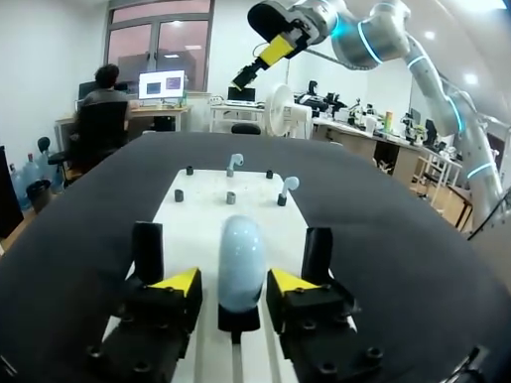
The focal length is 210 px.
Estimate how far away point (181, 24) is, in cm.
218.0
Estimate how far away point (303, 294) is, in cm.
7.9
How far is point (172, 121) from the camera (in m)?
2.071
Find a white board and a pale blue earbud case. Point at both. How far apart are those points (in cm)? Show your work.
White board: pixel (198, 192), depth ≈ 25.8 cm
Pale blue earbud case: pixel (240, 250), depth ≈ 9.2 cm
Gap in the image plane ≈ 5.2 cm
Depth gap = 25.8 − 9.2 = 16.6 cm
Distance = √(gap in the image plane² + depth gap²) = √(5.2² + 16.6²) = 17.4 cm
